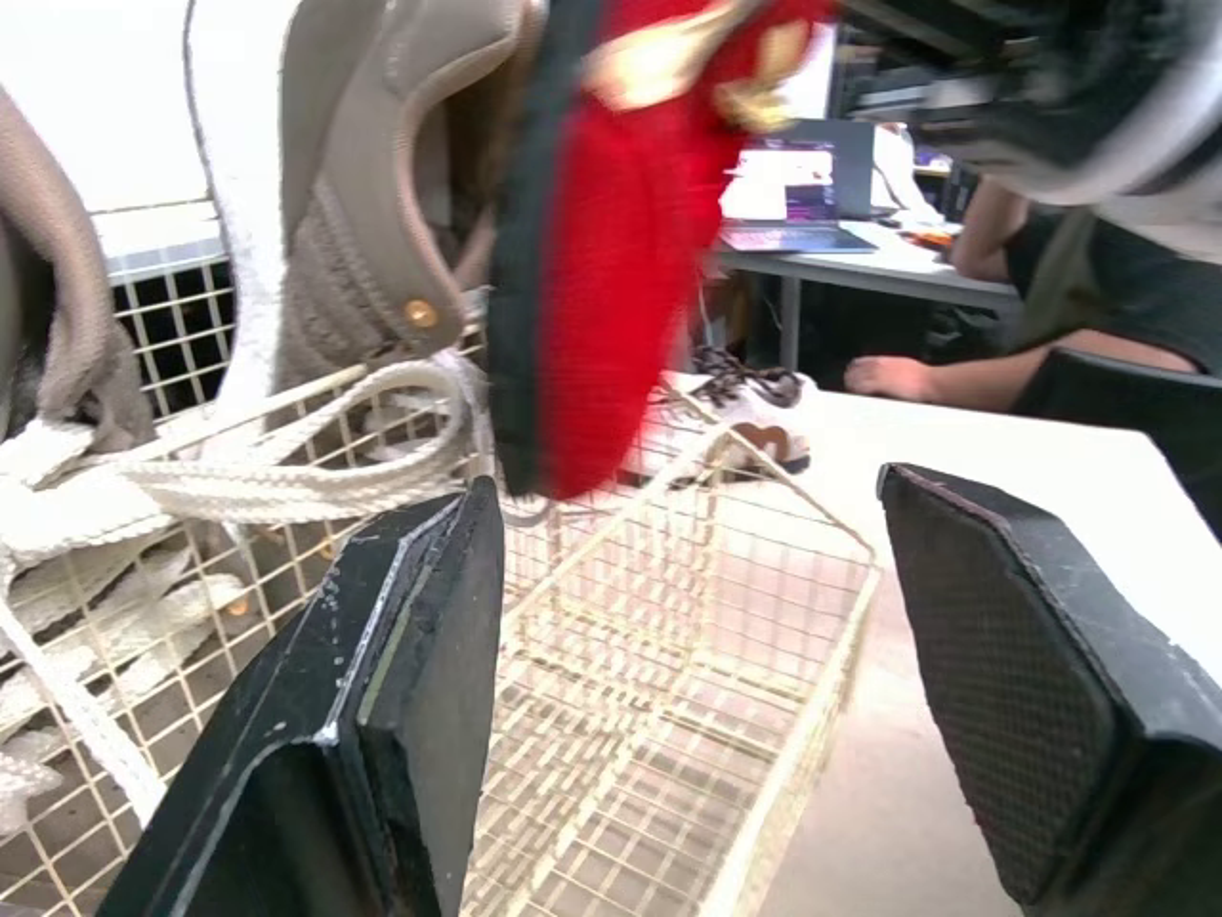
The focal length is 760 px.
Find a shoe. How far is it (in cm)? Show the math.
Location: (646, 94)
Endpoints: (506, 183), (700, 259)
Span in pixels = √((700 - 506)² + (259 - 183)²) = 208 px
Real span ≈ 3.3 cm
Depth = focal length × real span / span in pixels = 760 × 3.3 / 208 = 12.1 cm
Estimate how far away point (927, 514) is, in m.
0.09
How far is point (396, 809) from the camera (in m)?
0.06
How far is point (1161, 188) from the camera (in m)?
0.18
